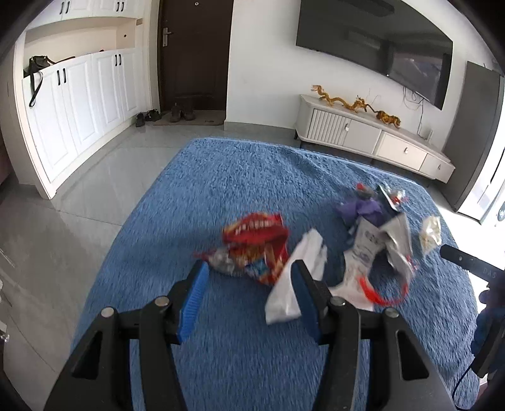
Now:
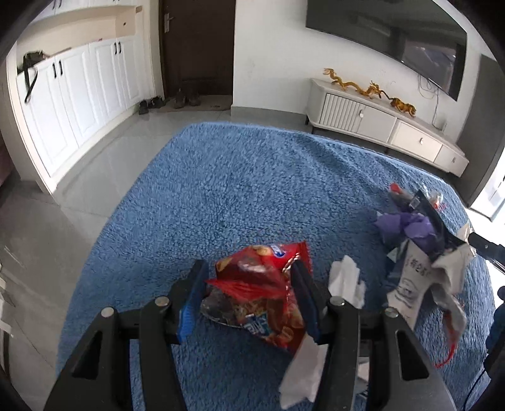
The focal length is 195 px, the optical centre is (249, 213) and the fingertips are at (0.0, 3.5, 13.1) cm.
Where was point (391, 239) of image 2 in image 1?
[350, 220]
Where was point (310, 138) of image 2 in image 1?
[291, 150]
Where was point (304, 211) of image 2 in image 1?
[283, 201]
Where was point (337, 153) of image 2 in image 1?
[312, 161]
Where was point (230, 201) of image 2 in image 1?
[230, 195]
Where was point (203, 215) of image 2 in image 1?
[210, 204]
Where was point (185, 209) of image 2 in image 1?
[197, 200]
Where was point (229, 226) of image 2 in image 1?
[230, 210]
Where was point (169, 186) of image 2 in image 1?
[184, 184]
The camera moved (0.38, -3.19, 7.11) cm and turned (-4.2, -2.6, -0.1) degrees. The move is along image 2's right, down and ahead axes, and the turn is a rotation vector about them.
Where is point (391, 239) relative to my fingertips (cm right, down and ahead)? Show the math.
In image 1: (350, 220)
Lens distortion: too large to triangulate
Depth by eye: about 14.5 cm
Right of the camera: about 13.2 cm
Down from the camera: about 2.5 cm
From the fingertips = (right, down, depth) - fingertips = (13.2, 2.5, 14.5) - (0.0, 3.5, 13.1) = (13.2, -1.0, 1.4) cm
Would the fingertips close on that exact spot? no
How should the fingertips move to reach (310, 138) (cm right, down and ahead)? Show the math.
In image 1: (291, 150)
Lens distortion: small
Corrected for the turn = (291, 150) rotated by (4.2, 2.6, 0.1) degrees = (302, 133)
Disparity in x = 302 - 310 = -8 px, too small to triangulate
Depth by eye: about 26.9 cm
Right of the camera: about 9.2 cm
Down from the camera: about -11.4 cm
From the fingertips = (right, down, depth) - fingertips = (9.2, -11.4, 26.9) - (0.0, 3.5, 13.1) = (9.2, -14.9, 13.8) cm
Would the fingertips close on that exact spot? no
